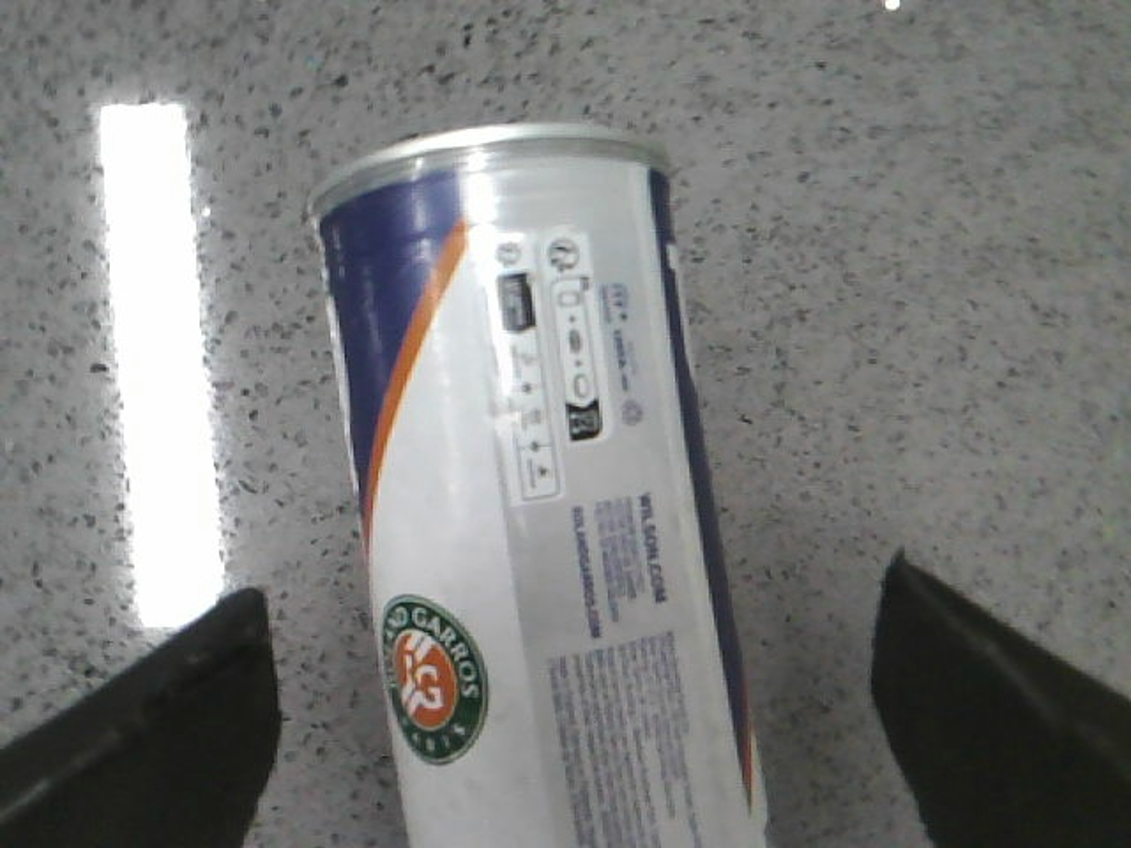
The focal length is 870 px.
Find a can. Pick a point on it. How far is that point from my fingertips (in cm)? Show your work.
Where the fingertips would meet: pixel (582, 642), depth ≈ 11.7 cm
Can: pixel (550, 529), depth ≈ 15.0 cm
Ahead = object depth − fingertip depth = 15.0 − 11.7 = 3.3 cm
Right of the fingertips ≈ -0.5 cm
Down from the fingertips ≈ -1.0 cm
Straight-line distance = √(ahead² + right² + down²) = √(3.3² + (-0.5)² + (-1.0)²) = 3.5 cm
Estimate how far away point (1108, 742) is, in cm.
7.3
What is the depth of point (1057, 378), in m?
0.258
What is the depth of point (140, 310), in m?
0.205
